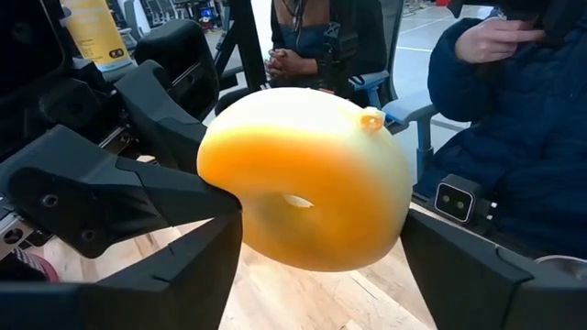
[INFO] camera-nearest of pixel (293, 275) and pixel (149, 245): pixel (293, 275)
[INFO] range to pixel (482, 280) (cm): 7
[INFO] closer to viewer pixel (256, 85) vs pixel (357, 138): pixel (357, 138)
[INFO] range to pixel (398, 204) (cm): 9
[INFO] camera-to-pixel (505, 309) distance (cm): 6
